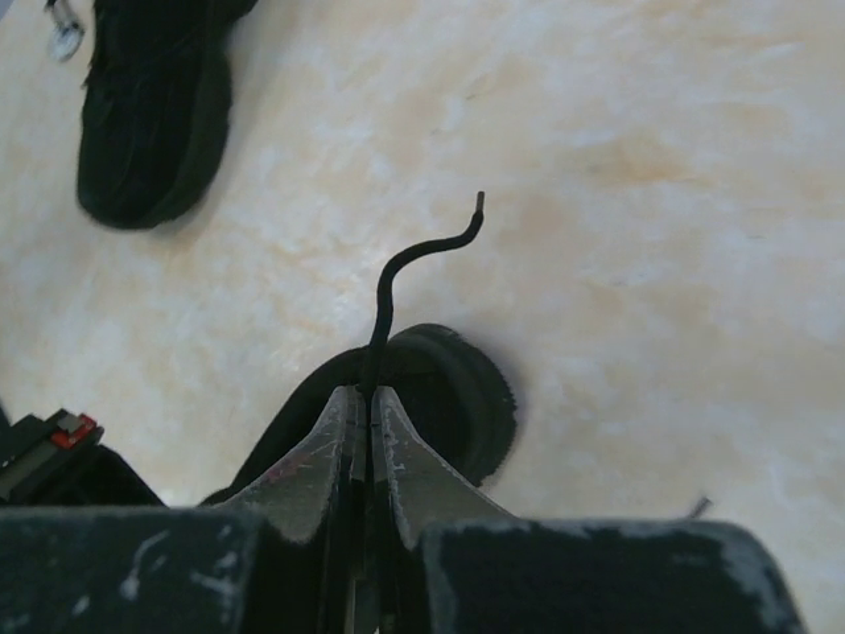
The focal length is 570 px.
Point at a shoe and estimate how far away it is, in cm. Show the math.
Pixel: (159, 75)
Edge pixels: (85, 102), (228, 119)
Size in the image = √((228 − 85)² + (119 − 102)²) = 144 px
True size ≈ 9.4 cm
Distance = focal length × true size / size in the image = 570 × 9.4 / 144 = 37.2 cm
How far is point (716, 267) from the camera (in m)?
0.288
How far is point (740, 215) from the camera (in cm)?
28.7
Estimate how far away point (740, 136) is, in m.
0.292
